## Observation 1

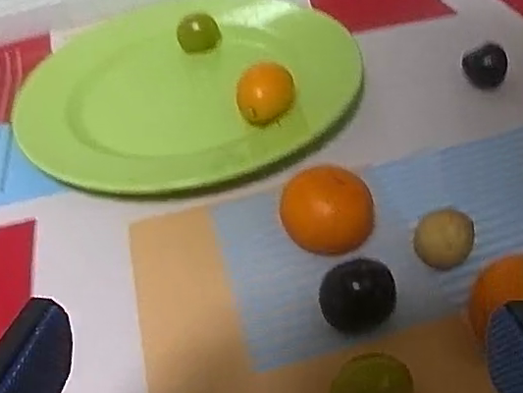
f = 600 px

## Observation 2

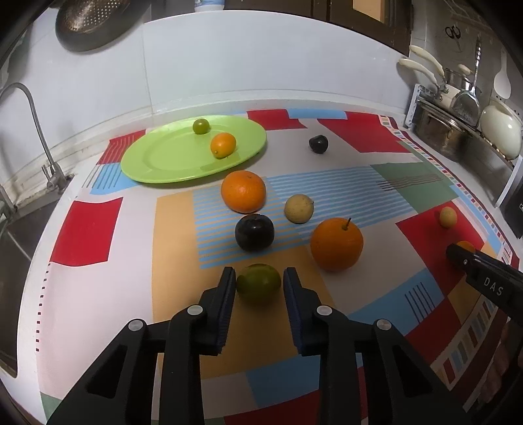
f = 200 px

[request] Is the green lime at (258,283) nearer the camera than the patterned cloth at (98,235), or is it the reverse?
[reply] the green lime
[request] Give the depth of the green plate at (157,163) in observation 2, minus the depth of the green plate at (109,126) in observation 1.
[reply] -4.3 in
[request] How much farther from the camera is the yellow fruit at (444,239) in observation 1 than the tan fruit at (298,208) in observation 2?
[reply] 2.9 in
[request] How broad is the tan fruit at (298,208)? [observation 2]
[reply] 1.0 in
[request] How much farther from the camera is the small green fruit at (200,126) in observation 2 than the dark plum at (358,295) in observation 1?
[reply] 3.1 in
